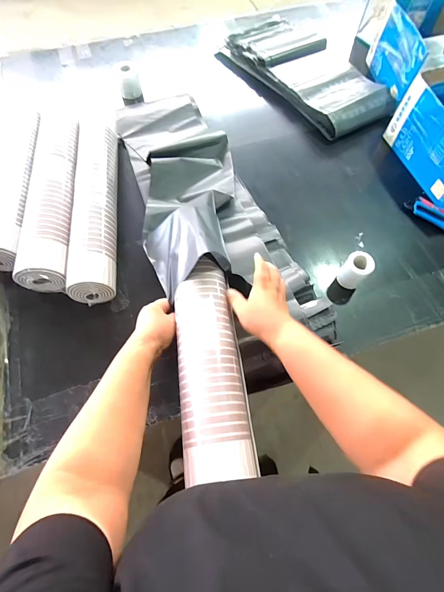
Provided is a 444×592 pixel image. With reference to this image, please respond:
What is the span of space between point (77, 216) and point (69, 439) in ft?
1.414

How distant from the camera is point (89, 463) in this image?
318mm

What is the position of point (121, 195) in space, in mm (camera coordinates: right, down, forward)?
(-259, -259, 765)

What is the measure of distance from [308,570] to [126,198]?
0.772 metres

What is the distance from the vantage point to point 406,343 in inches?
71.40

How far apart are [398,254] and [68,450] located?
0.692 m

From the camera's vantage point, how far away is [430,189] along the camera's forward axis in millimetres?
718

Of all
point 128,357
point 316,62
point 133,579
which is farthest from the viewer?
point 316,62

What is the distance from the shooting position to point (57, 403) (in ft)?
1.747

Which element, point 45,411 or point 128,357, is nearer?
point 128,357

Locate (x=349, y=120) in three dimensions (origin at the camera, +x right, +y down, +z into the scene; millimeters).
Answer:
(341, -470, 791)

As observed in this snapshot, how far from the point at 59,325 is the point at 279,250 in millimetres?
466

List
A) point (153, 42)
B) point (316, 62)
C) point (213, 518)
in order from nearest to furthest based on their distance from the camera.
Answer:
1. point (213, 518)
2. point (153, 42)
3. point (316, 62)

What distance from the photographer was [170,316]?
1.641 feet

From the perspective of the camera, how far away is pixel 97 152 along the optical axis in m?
0.688

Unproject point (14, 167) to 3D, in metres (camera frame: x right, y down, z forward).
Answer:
(-0.459, -0.285, 0.657)

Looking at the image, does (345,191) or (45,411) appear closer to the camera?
(45,411)

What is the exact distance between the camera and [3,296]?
2.000 feet

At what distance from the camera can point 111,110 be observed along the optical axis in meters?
0.855

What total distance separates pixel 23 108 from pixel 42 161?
0.749 ft

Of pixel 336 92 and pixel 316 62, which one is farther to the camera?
pixel 316 62

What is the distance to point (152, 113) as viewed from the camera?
81.5cm

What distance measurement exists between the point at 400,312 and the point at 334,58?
3.504ft
